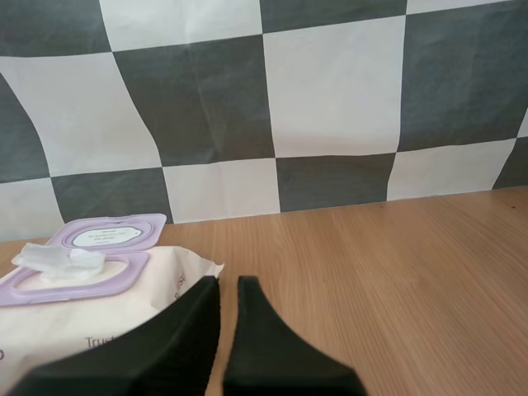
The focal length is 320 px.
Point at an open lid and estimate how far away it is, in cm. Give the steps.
Pixel: (106, 235)
Edges: (51, 238), (161, 231)
Size in pixels = √((161 − 51)² + (238 − 231)²) = 110 px
Real size ≈ 10.6 cm
Depth = focal length × real size ÷ size in pixels = 320 × 10.6 ÷ 110 = 30.8 cm
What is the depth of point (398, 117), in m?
0.395
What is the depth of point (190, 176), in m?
0.436
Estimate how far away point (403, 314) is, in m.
0.279
